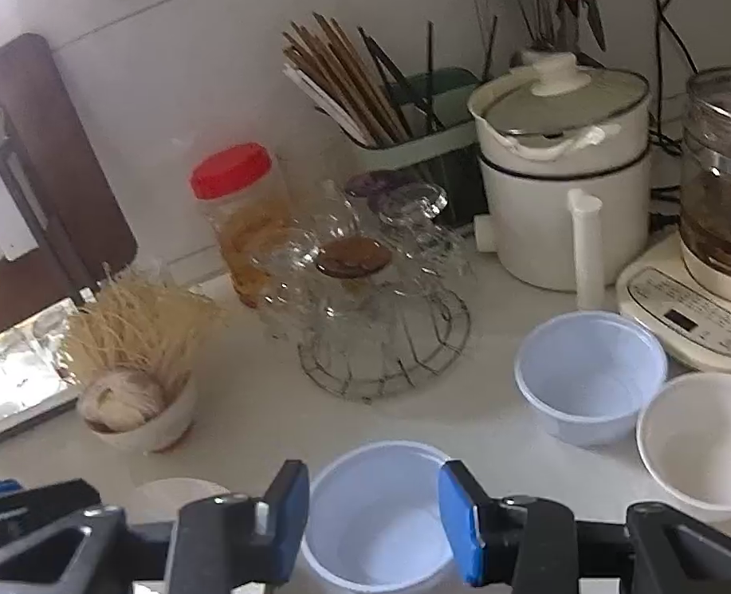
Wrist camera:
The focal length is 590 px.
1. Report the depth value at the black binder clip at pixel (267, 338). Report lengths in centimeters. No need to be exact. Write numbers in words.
Black binder clip not visible
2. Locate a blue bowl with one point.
(591, 375)
